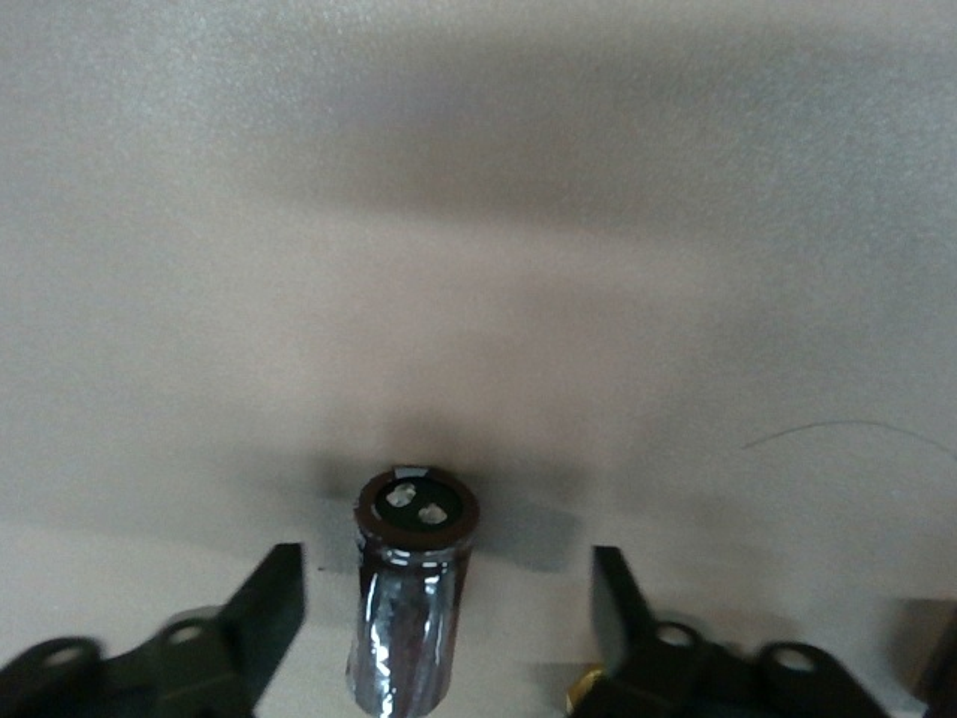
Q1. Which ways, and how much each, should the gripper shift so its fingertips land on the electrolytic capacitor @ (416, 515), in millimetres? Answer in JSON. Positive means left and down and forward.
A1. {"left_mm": 5, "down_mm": -30, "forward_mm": -27}

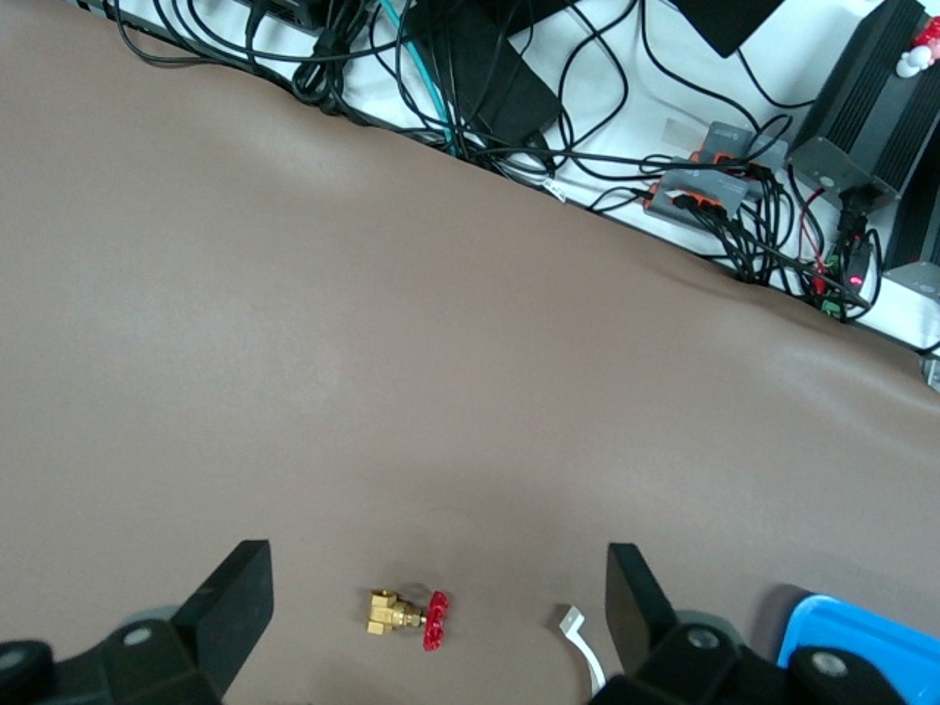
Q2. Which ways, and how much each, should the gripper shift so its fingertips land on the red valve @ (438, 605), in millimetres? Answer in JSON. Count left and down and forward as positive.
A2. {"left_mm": 24, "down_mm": 195, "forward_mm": 341}

